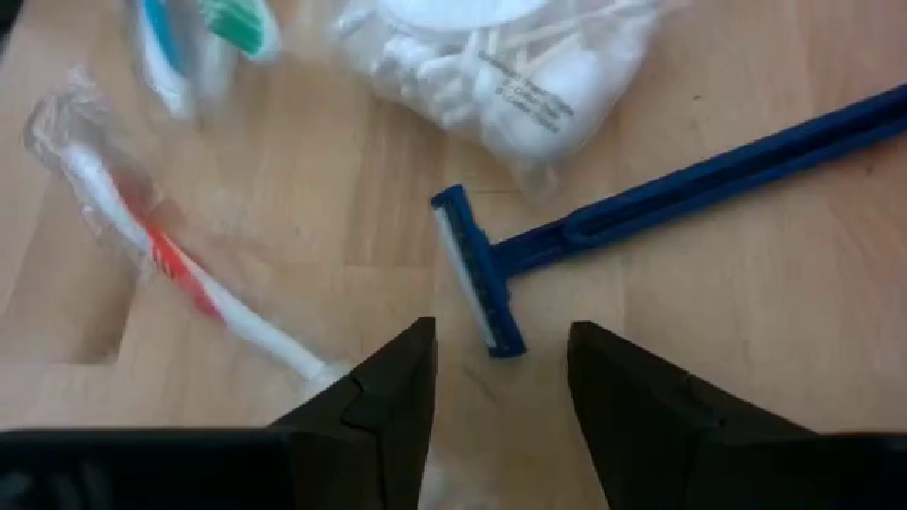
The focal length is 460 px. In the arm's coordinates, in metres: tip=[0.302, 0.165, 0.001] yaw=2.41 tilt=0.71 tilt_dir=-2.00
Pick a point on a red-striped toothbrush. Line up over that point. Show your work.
Red-striped toothbrush: at (172, 262)
Where the gripper would land: (500, 336)
Gap right in the picture ≈ -0.094 m
Gap up in the picture ≈ 0.023 m
Picture right, in the arm's axes = (cos(yaw), sin(yaw)) = (cos(2.41), sin(2.41)) = (-0.744, 0.668)
Picture up, in the arm's axes = (-sin(yaw), cos(yaw)) = (-0.668, -0.744)
Move = gap right × picture right + gap up × picture up = -0.094 × (-0.744, 0.668) + 0.023 × (-0.668, -0.744) = (0.055, -0.080) m
Target = tip + move = (0.302, 0.165) + (0.055, -0.080) = (0.357, 0.085) m
Distance to move = √(0.055² + (-0.080)²) = 0.097 m
Lined up before moving (within 0.02 m)? 0.097 ≥ 0.02, so no
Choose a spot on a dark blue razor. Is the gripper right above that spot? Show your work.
Dark blue razor: at (488, 289)
Where the gripper would land: (500, 336)
Gap right in the picture ≈ -0.002 m
Gap up in the picture ≈ 0.009 m
Picture right, in the arm's axes = (cos(yaw), sin(yaw)) = (cos(2.41), sin(2.41)) = (-0.744, 0.668)
Picture up, in the arm's axes = (-sin(yaw), cos(yaw)) = (-0.668, -0.744)
Move = gap right × picture right + gap up × picture up = -0.002 × (-0.744, 0.668) + 0.009 × (-0.668, -0.744) = (-0.005, -0.008) m
Target = tip + move = (0.302, 0.165) + (-0.005, -0.008) = (0.297, 0.157) m
Distance to move = √((-0.005)² + (-0.008)²) = 0.009 m
Lined up (within 0.02 m)? 0.009 < 0.02, so yes
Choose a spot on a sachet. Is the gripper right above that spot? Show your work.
Sachet: at (495, 64)
Where the gripper would land: (500, 336)
Gap right in the picture ≈ 0.004 m
Gap up in the picture ≈ 0.060 m
Picture right, in the arm's axes = (cos(yaw), sin(yaw)) = (cos(2.41), sin(2.41)) = (-0.744, 0.668)
Picture up, in the arm's axes = (-sin(yaw), cos(yaw)) = (-0.668, -0.744)
Move = gap right × picture right + gap up × picture up = 0.004 × (-0.744, 0.668) + 0.060 × (-0.668, -0.744) = (-0.043, -0.042) m
Target = tip + move = (0.302, 0.165) + (-0.043, -0.042) = (0.259, 0.123) m
Distance to move = √((-0.043)² + (-0.042)²) = 0.060 m
Lined up (within 0.02 m)? 0.060 ≥ 0.02, so no
